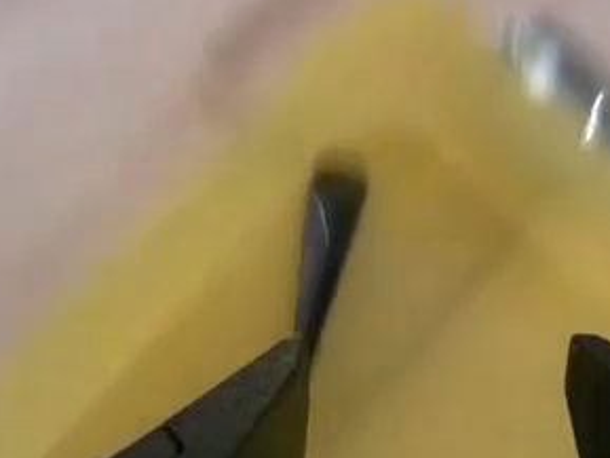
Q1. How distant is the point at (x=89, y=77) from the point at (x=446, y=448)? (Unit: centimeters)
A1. 16.8 centimeters.

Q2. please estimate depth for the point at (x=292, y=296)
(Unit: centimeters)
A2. 22.3 centimeters.

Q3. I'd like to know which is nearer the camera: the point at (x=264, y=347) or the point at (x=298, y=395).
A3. The point at (x=298, y=395).

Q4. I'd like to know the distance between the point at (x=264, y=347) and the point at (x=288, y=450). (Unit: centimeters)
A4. 13.0 centimeters.

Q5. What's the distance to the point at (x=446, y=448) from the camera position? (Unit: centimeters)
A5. 21.6 centimeters.

